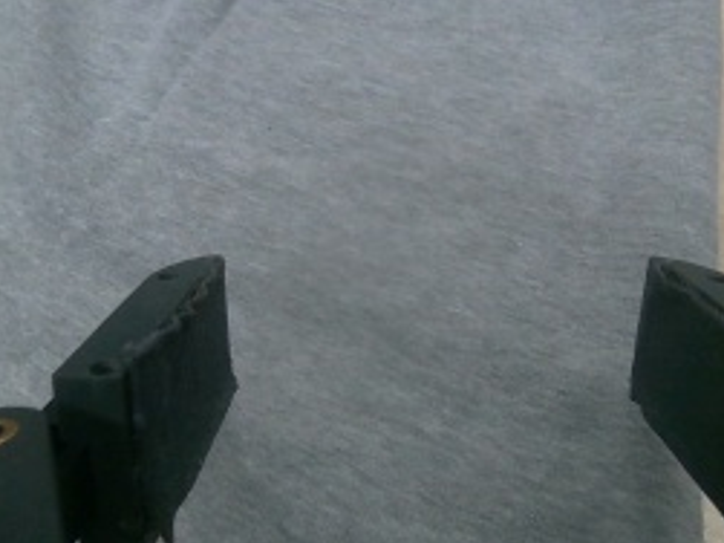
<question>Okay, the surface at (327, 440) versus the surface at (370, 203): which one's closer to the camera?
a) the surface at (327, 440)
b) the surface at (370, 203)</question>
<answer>a</answer>
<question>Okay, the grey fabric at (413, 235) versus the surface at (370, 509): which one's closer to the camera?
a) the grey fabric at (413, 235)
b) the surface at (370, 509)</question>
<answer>b</answer>
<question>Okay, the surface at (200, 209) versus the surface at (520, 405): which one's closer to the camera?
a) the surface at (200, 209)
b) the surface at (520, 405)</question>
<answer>b</answer>
